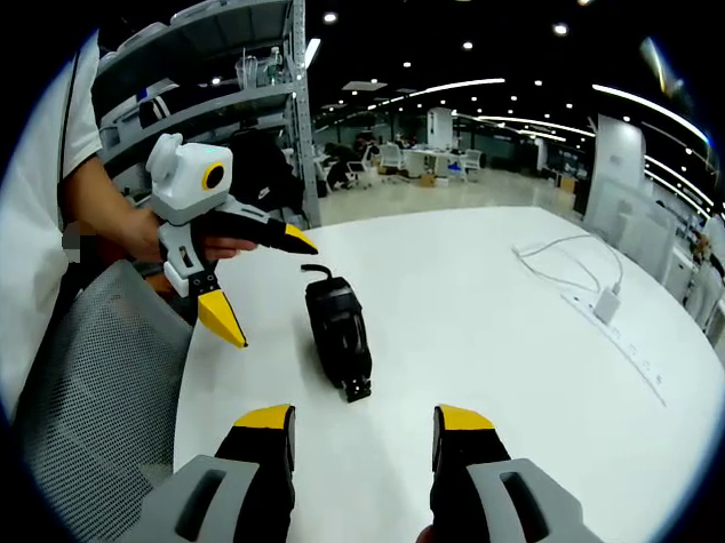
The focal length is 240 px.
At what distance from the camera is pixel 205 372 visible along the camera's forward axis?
222 mm

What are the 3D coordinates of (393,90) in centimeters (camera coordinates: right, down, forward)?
(67.8, -402.7, 424.5)

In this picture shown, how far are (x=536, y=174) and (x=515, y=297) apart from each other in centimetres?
593.7

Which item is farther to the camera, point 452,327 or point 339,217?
point 339,217

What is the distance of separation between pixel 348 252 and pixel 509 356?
32.1 cm

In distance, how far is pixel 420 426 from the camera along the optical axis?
0.566ft

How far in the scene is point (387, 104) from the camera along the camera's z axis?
15.137 ft

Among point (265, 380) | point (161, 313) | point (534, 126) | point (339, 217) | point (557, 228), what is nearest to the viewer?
point (265, 380)

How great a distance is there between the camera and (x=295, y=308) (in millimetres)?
322

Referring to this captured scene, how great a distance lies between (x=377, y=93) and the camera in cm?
444.3

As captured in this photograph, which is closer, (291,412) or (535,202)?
(291,412)

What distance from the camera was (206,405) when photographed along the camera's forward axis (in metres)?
0.184

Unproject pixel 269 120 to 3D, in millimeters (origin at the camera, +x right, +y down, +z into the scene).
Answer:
(-759, -1254, 1606)

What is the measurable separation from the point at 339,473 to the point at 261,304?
25.6 cm

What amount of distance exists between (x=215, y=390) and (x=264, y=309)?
14.3 centimetres

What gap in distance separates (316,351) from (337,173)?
3791 millimetres

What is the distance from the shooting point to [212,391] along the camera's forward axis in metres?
0.199

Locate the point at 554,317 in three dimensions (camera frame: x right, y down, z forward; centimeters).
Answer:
(28.3, 6.2, 27.1)

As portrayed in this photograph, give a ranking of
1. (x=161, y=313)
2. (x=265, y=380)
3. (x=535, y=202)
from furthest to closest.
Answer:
(x=535, y=202) → (x=161, y=313) → (x=265, y=380)

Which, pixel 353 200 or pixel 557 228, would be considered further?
pixel 353 200

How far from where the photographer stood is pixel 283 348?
255 millimetres

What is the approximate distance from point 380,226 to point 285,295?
28.3 cm

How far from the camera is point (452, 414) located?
0.086 m
